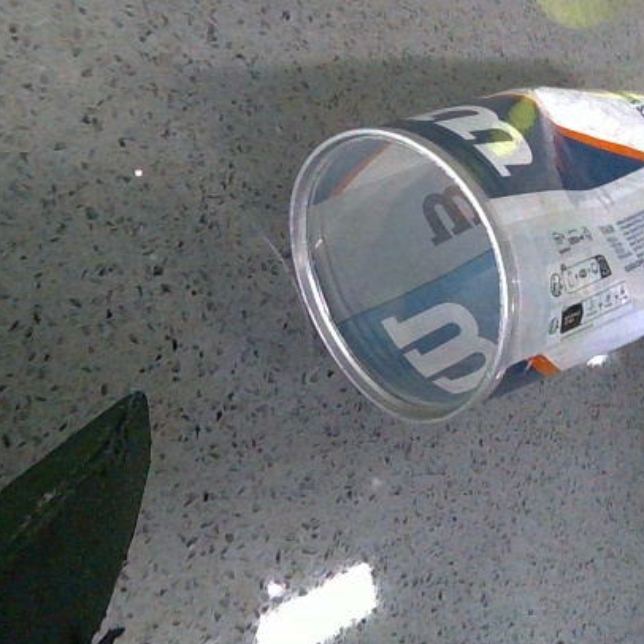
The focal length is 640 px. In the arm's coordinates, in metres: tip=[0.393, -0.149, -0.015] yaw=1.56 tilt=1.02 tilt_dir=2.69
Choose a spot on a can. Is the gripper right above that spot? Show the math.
Can: at (495, 240)
Where the gripper would land: (199, 454)
Error right in the picture ≈ 0.031 m
Error up in the picture ≈ 0.042 m
Picture right, in the arm's axes = (cos(yaw), sin(yaw)) = (cos(1.56), sin(1.56)) = (0.011, 1.000)
Picture up, in the arm's axes = (-sin(yaw), cos(yaw)) = (-1.000, 0.011)
Move = error right × picture right + error up × picture up = 0.031 × (0.011, 1.000) + 0.042 × (-1.000, 0.011) = (-0.042, 0.031) m
New position = tip + move = (0.393, -0.149) + (-0.042, 0.031) = (0.351, -0.118) m
Distance to move = √((-0.042)² + 0.031²) = 0.052 m
Lined up (within 0.02 m)? 0.052 ≥ 0.02, so no
